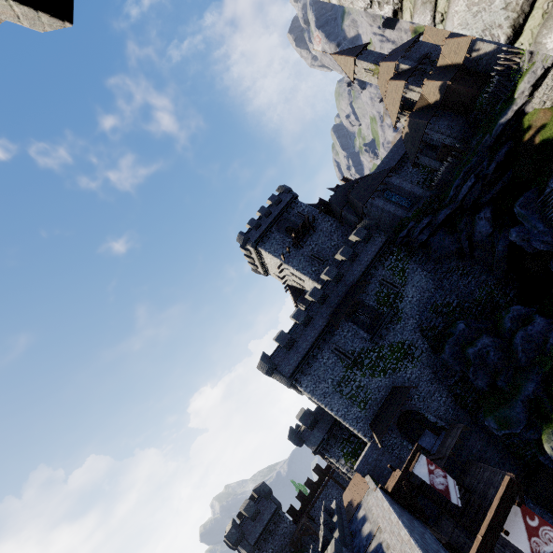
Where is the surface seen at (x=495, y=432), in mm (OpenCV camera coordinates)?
(17131, 12165, 22765)

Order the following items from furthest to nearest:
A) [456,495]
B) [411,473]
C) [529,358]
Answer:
[411,473] > [529,358] > [456,495]

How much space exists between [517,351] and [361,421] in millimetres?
14234

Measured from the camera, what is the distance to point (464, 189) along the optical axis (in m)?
30.6

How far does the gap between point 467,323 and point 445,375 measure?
5.24 meters

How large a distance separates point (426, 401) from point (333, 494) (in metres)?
20.5

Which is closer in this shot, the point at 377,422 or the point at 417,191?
the point at 377,422

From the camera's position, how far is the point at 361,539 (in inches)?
698

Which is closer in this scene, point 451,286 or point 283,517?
point 451,286

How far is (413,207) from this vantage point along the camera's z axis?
3553 cm

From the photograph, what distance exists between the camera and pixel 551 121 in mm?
25623

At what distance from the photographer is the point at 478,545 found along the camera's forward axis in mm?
8111

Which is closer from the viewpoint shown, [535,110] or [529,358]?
[529,358]

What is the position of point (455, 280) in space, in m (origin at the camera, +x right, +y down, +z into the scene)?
(18.75, 0.47, 31.01)

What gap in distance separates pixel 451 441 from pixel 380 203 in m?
25.7

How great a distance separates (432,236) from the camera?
32845 mm

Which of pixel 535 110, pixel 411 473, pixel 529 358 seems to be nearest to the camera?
pixel 529 358

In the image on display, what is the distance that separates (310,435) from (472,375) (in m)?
17.4

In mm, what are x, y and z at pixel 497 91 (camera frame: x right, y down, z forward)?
(21539, -18010, 29341)

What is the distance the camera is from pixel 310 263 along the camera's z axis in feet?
135

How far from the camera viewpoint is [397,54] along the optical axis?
43462 mm

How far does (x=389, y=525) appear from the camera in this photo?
12531mm

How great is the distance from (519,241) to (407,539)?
25.6 meters
